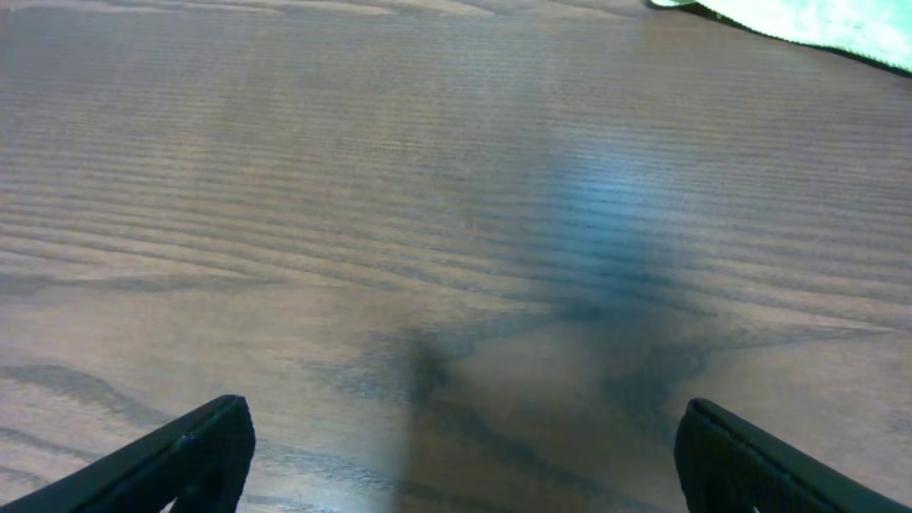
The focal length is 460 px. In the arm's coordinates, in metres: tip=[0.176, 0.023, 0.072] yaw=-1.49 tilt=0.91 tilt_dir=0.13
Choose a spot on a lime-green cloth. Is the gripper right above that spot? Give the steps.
Lime-green cloth: at (862, 27)
Spot straight below the gripper: (473, 448)
Gap right in the picture: about 0.209 m
Gap up in the picture: about 0.206 m
Picture right, in the arm's axes = (cos(yaw), sin(yaw)) = (cos(-1.49), sin(-1.49)) = (0.081, -0.997)
Picture up, in the arm's axes = (-sin(yaw), cos(yaw)) = (0.997, 0.081)
Move = gap right * picture right + gap up * picture up = 0.209 * (0.081, -0.997) + 0.206 * (0.997, 0.081) = (0.222, -0.192) m
Target = tip + move = (0.176, 0.023) + (0.222, -0.192) = (0.398, -0.169) m
Distance to move = sqrt(0.222^2 + (-0.192)^2) = 0.294 m
Lined up (within 0.02 m)? 0.294 >= 0.02, so no
